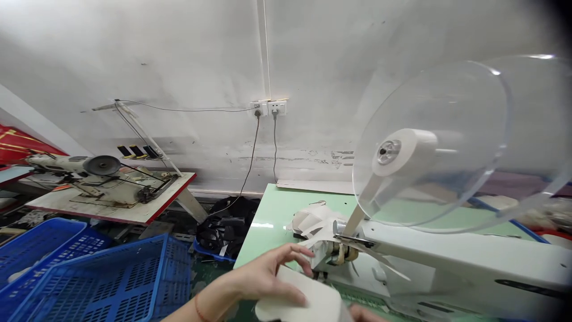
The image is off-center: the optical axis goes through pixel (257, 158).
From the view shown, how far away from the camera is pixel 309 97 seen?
2.108 feet

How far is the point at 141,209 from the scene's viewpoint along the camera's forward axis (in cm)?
85.9

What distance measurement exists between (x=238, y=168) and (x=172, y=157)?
0.57m

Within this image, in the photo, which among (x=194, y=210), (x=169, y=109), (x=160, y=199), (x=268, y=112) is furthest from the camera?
(x=194, y=210)

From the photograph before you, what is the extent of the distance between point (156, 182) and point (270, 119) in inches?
40.91

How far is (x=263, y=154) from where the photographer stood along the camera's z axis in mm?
985

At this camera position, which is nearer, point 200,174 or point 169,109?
point 169,109

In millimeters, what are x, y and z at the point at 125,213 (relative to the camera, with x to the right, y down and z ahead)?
(-793, 438, 844)

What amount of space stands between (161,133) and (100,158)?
0.40 m

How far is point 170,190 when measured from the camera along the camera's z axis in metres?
0.97

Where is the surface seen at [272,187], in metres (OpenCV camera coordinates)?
(0.098, 0.228, 0.852)

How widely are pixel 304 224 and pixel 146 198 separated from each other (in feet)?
3.12

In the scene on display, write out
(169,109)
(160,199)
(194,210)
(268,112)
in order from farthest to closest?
(194,210) → (160,199) → (169,109) → (268,112)

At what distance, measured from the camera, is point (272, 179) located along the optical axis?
3.779 ft

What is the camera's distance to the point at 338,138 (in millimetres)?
788

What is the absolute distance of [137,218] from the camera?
2.590 ft

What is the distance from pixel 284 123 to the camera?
75.0 centimetres

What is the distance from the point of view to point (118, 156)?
110.2 centimetres

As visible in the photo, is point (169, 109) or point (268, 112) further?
point (169, 109)

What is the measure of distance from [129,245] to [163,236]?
263mm

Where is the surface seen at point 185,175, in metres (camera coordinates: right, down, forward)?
(-0.563, 0.167, 1.105)

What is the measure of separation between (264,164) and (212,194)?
0.95 metres
